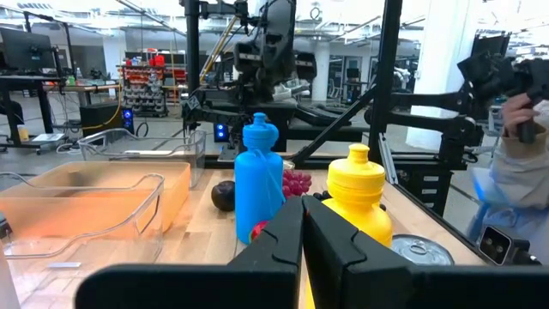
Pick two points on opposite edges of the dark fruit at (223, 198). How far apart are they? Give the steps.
True span ~ 5.5 cm
Edge pixels: (223, 181), (223, 210)
Span in the image = 210 - 181 = 29 px
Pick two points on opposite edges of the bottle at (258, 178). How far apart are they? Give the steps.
True span ~ 6.7 cm
Edge pixels: (235, 178), (281, 178)
Span in the image = 281 - 235 = 46 px
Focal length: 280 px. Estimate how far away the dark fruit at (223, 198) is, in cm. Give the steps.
Depth = focal length * true span / span in the image = 280 * 5.5 / 29 = 53.1 cm
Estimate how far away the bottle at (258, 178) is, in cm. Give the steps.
Depth = focal length * true span / span in the image = 280 * 6.7 / 46 = 40.8 cm
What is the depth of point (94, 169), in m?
0.587
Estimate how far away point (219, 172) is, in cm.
74.8
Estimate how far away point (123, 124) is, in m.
4.868
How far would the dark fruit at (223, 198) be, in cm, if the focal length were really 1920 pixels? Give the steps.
Depth = focal length * true span / span in the image = 1920 * 5.5 / 29 = 364.1 cm
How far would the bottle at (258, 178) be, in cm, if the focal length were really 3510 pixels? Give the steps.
Depth = focal length * true span / span in the image = 3510 * 6.7 / 46 = 511.2 cm
